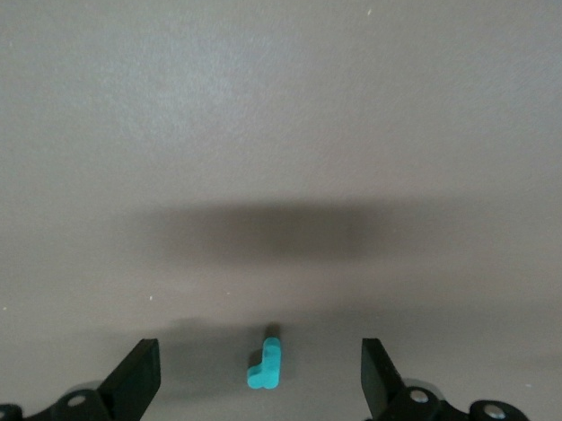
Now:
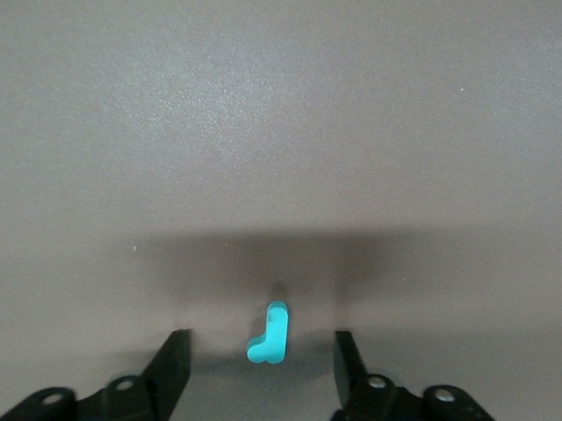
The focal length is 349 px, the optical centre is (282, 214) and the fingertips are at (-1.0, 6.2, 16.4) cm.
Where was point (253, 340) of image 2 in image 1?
[251, 370]
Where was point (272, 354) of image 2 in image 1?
[268, 381]
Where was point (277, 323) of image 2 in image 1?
[272, 358]
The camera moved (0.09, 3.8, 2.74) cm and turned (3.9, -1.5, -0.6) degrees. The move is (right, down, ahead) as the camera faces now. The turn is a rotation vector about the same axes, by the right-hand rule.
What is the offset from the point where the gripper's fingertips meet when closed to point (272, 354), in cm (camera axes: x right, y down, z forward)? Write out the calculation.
Match in image 1: (268, 381)
Lens distortion: small
Corrected for the turn = (268, 381) rotated by (-3.9, 1.5, 0.6) degrees = (275, 411)
Disparity in y = 411 - 354 = 57 px
Pixels from centre = 411 - 214 = 197 px
Depth = (focal length * move down - pixels from centre * move ahead) / disparity = (349 * 3.8 - 197 * 2.74) / 57 = (1326.2 - 539.78) / 57 = 786.42 / 57 = 13.8 cm
Right of the camera = (x - centre x) * depth / focal length = (272 - 282) * 13.8 / 349 = -0.4 cm
Down from the camera = (y - centre y) * depth / focal length = (354 - 214) * 13.8 / 349 = 5.5 cm
Offset = (right, down, depth) - fingertips = (-0.4, 5.5, 13.8) - (-1.0, 6.2, 16.4) = (0.6, -0.7, -2.6) cm
Would the fingertips close on that exact spot? yes
